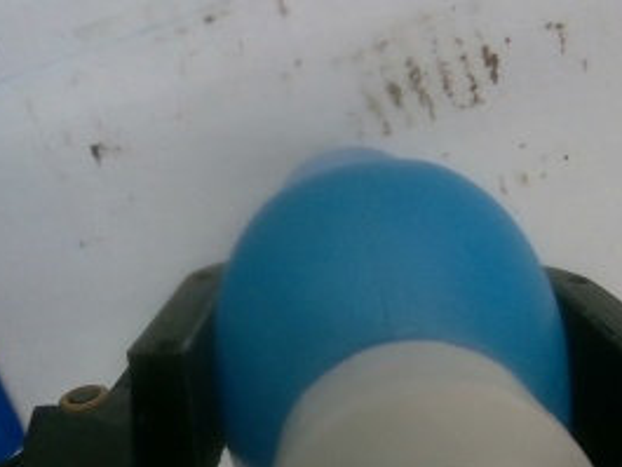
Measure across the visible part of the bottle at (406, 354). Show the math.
Physical span ~ 5.7 cm
Opposite edges: (216, 357), (564, 353)
Apparent span = sqrt((564 - 216)**2 + (357 - 353)**2) = 348 px
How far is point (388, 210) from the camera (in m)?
0.081
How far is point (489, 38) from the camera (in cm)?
22.5
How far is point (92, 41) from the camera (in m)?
0.217
